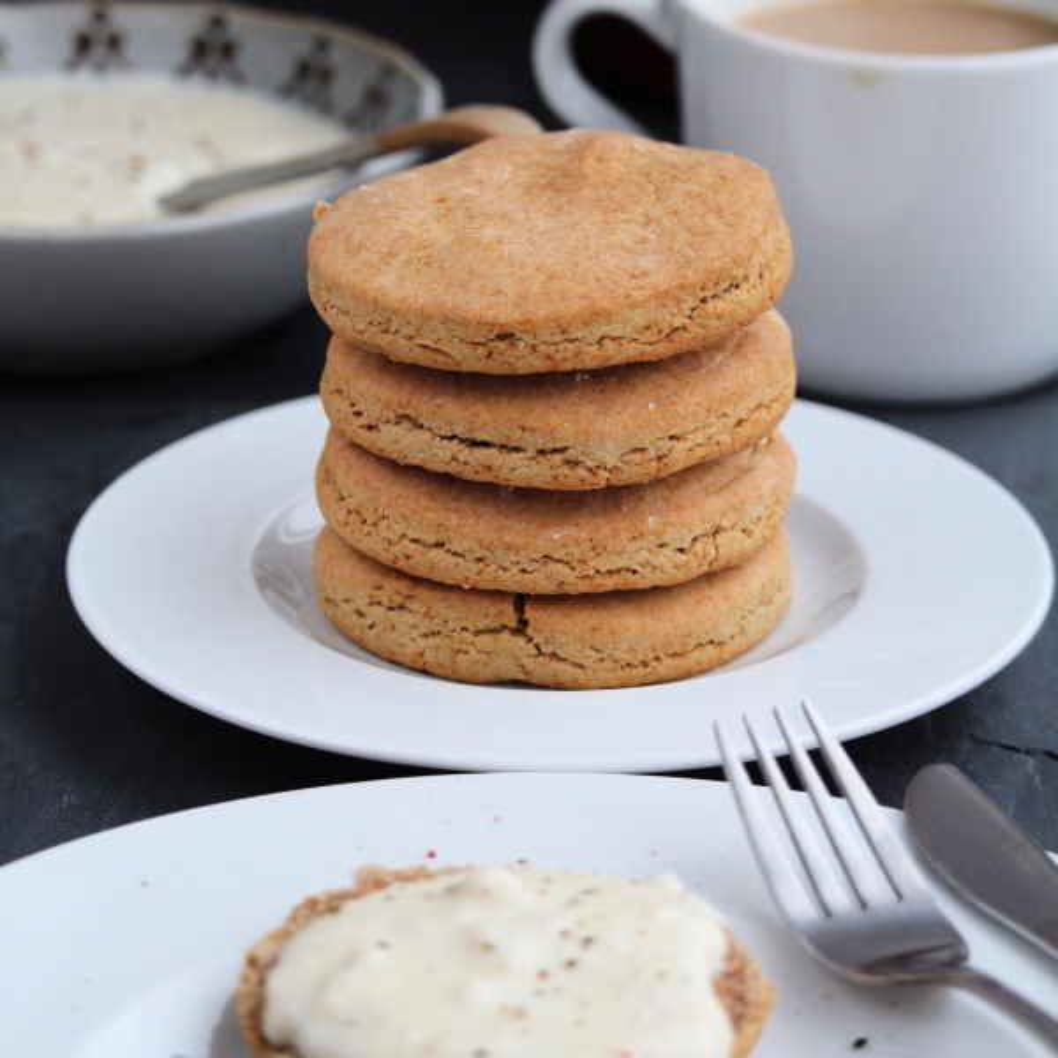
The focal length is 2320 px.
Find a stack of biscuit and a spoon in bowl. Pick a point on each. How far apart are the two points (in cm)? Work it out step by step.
Stack of biscuit: pixel (558, 411), depth ≈ 34.6 cm
Spoon in bowl: pixel (360, 150), depth ≈ 51.2 cm
Difference in the image plane ≈ 7.8 cm
Depth difference = 51.2 - 34.6 = 16.6 cm
Distance = √(difference in the image plane² + depth difference²) = √(7.8² + 16.6²) = 18.3 cm
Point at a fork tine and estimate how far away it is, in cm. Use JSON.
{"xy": [834, 824], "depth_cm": 30.2}
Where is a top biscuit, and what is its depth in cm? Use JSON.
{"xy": [552, 254], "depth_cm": 34.6}
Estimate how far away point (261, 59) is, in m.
0.606
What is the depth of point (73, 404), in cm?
49.4
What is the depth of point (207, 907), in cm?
29.7
